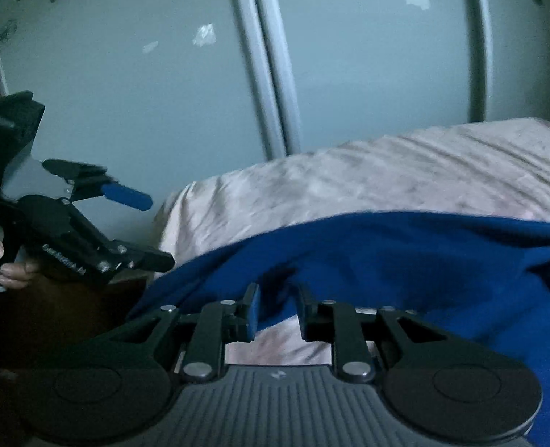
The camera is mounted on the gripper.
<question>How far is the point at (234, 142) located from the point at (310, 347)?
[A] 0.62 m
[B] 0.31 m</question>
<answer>A</answer>
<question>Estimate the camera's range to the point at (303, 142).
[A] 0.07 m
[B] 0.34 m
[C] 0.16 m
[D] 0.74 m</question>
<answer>D</answer>
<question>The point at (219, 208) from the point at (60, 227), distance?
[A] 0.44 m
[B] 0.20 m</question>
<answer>B</answer>
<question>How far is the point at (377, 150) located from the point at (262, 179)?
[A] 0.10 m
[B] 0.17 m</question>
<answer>B</answer>
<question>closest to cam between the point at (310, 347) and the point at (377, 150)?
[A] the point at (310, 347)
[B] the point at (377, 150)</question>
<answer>A</answer>
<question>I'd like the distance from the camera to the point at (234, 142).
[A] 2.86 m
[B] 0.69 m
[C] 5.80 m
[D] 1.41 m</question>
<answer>B</answer>
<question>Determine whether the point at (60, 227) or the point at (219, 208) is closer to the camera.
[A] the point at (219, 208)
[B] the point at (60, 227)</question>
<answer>B</answer>
